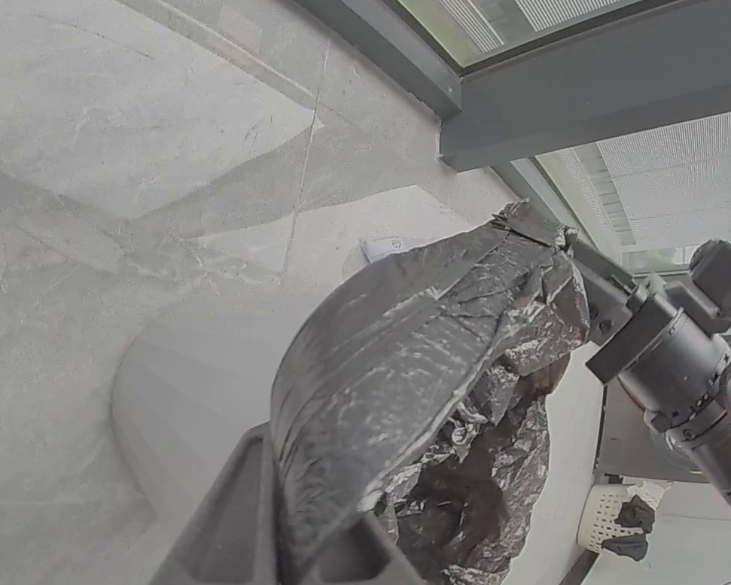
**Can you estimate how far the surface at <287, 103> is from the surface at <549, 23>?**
Straight line: 45.1cm.

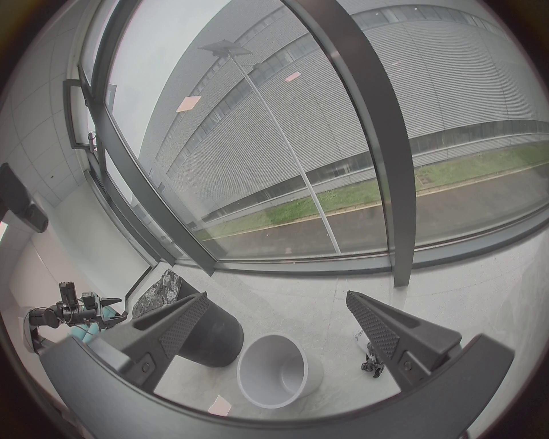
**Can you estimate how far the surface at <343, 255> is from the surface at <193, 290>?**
Straight line: 73.0cm.

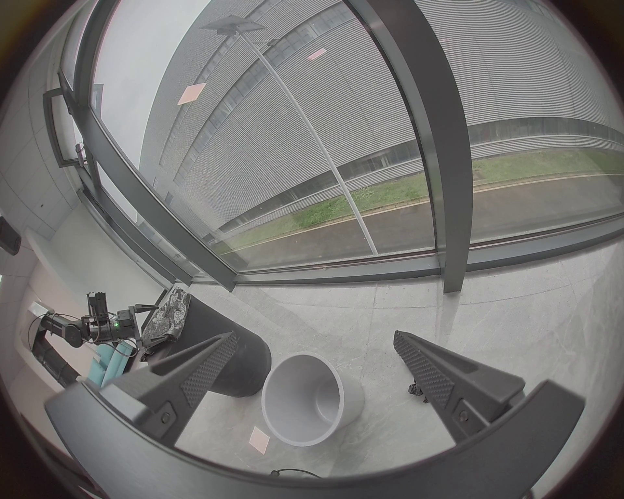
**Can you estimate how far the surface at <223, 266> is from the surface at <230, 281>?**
Straight line: 13.7cm.

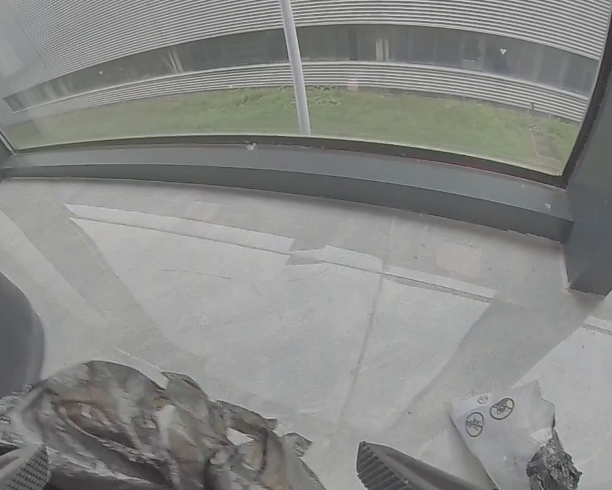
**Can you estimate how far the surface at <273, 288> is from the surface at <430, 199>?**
Straight line: 25.9cm.

